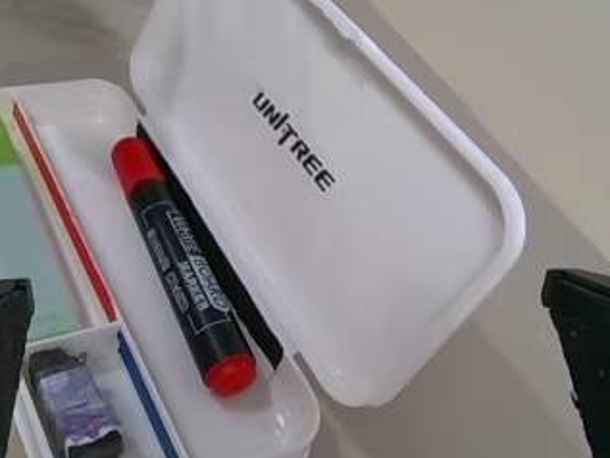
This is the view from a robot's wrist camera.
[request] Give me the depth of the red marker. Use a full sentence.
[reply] The z-distance from the camera to the red marker is 27.4 cm.
